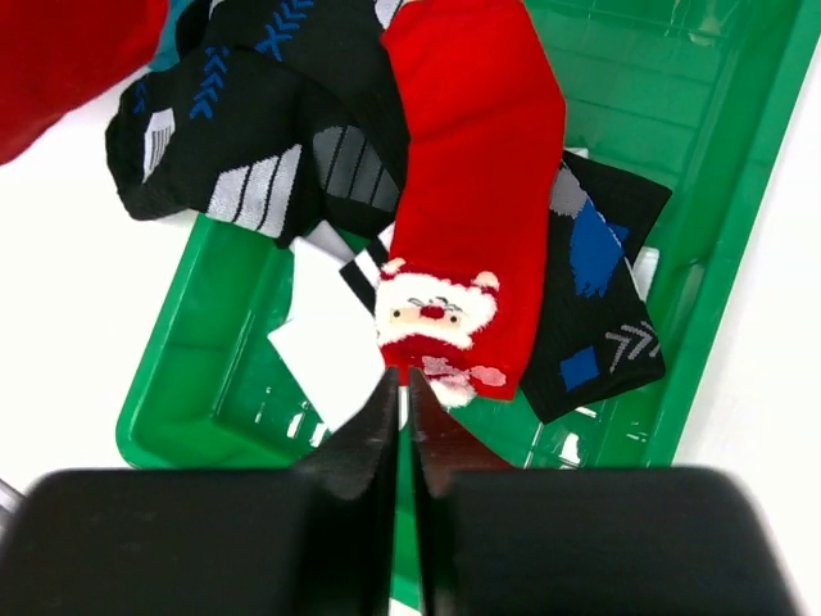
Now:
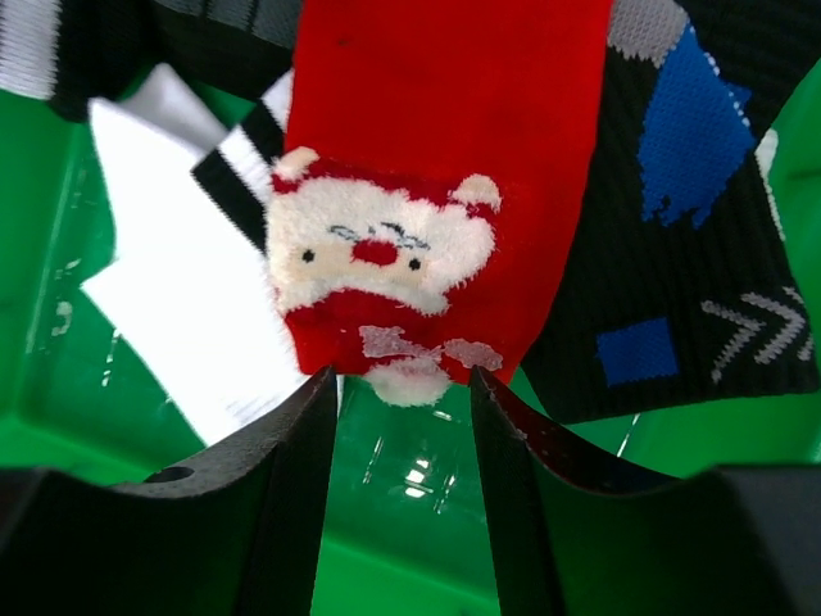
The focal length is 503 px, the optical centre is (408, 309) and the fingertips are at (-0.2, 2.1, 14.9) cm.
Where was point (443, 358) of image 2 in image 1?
[470, 377]
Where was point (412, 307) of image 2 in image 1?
[452, 344]
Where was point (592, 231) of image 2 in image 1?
[551, 302]
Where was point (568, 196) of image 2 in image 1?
[535, 282]
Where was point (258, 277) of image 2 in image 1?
[369, 329]
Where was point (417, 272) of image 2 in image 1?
[455, 324]
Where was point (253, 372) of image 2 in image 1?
[360, 386]
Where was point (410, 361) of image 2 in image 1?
[451, 378]
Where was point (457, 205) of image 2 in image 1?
[476, 287]
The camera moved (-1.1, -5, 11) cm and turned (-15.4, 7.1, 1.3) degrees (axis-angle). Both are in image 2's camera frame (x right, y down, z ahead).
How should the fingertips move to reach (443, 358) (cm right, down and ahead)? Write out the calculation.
Same point in image 1: (470, 377)
Lens distortion: small
Without the rotation = (470, 377) rotated by (15.4, -7.1, -1.3) degrees = (407, 240)
Disparity in y = 240 - 358 = -118 px
Pixels from centre = 240 - 309 = -69 px
Depth = (focal length * move down - pixels from centre * move ahead) / disparity = (503 * (-5) - (-69) * 11) / (-118) = (-2515 - (-759)) / (-118) = -1756 / (-118) = 14.9 cm
Right of the camera = (x - centre x) * depth / focal length = (443 - 408) * 14.9 / 503 = 1.0 cm
Down from the camera = (y - centre y) * depth / focal length = (358 - 309) * 14.9 / 503 = 1.5 cm
From the fingertips = (right, down, depth) - fingertips = (1.0, 1.5, 14.9) - (-0.2, 2.1, 14.9) = (1.2, -0.6, 0.0) cm
Between the fingers? yes
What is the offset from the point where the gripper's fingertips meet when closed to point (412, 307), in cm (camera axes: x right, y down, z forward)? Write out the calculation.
Same point in image 1: (452, 344)
Lens distortion: small
Without the rotation = (452, 344) rotated by (15.4, -7.1, -1.3) degrees = (389, 207)
Disparity in y = 207 - 307 = -100 px
Pixels from centre = 207 - 309 = -102 px
Depth = (focal length * move down - pixels from centre * move ahead) / disparity = (503 * (-5) - (-102) * 11) / (-100) = (-2515 - (-1122)) / (-100) = -1393 / (-100) = 13.9 cm
Right of the camera = (x - centre x) * depth / focal length = (412 - 408) * 13.9 / 503 = 0.1 cm
Down from the camera = (y - centre y) * depth / focal length = (307 - 309) * 13.9 / 503 = -0.1 cm
From the fingertips = (right, down, depth) - fingertips = (0.1, -0.1, 13.9) - (-0.2, 2.1, 14.9) = (0.3, -2.2, -1.0) cm
Between the fingers? no
